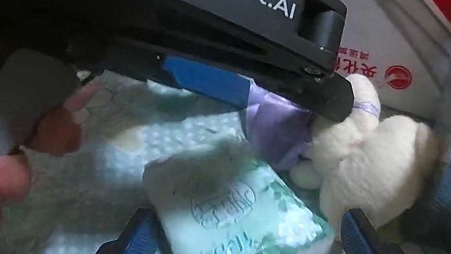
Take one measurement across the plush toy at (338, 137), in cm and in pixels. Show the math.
Actual span ≈ 1.9 cm
Edge pixels: (315, 118), (353, 149)
Span in the image = √((353 − 315)² + (149 − 118)²) = 49 px
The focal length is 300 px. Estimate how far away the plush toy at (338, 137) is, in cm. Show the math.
Depth = focal length × actual span ÷ span in the image = 300 × 1.9 ÷ 49 = 11.6 cm
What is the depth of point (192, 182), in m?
0.110
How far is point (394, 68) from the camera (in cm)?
14.1
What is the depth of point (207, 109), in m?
0.168
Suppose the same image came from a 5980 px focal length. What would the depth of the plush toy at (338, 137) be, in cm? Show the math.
Depth = focal length × actual span ÷ span in the image = 5980 × 1.9 ÷ 49 = 231.9 cm
